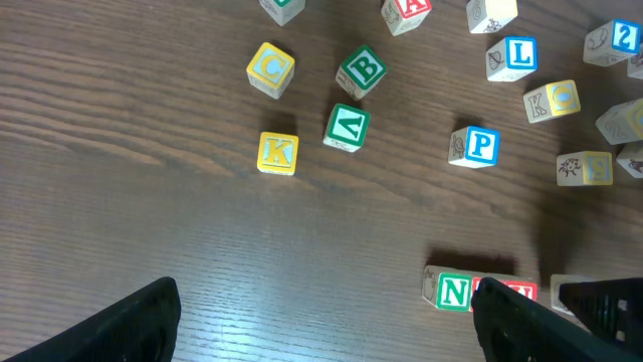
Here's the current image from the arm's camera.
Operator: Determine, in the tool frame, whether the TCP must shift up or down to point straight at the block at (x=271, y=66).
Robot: It's up in the gripper's frame.
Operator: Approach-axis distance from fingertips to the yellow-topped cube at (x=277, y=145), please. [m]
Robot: Estimated 0.175 m.
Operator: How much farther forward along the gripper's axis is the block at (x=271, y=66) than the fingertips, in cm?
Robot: 20.6 cm more.
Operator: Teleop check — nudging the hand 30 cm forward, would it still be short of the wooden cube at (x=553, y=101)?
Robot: No.
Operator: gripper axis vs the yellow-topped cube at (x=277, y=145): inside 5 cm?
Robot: Yes.
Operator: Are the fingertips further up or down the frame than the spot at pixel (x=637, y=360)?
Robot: In the frame, the fingertips appear further up.
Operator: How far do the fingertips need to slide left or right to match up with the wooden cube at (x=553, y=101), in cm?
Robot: 20.7 cm right, more or less.
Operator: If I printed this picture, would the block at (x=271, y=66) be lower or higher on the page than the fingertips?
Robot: The block at (x=271, y=66) is higher in the picture.
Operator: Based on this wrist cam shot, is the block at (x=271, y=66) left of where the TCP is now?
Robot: Yes.
